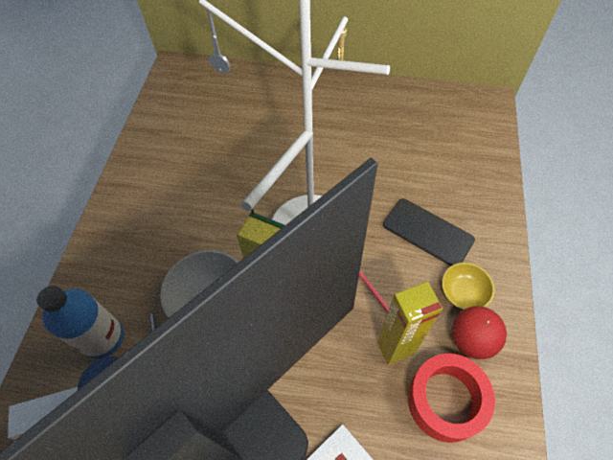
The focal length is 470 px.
- depth separation the box at x=408, y=322 to the bottle at x=79, y=321: 3.5 inches
- camera depth of the bowl at x=467, y=286: 29.8 inches
- pixel x=465, y=283 behind the key at x=218, y=59 (depth): 7.9 inches
- pixel x=295, y=117 camera range: 37.6 inches
- camera proximity pixel x=289, y=417 vs pixel x=408, y=25: pixel x=289, y=417
- range to pixel x=511, y=246: 31.3 inches
- depth reading for pixel x=321, y=404: 26.6 inches
- pixel x=24, y=10 z distance from camera: 89.7 inches
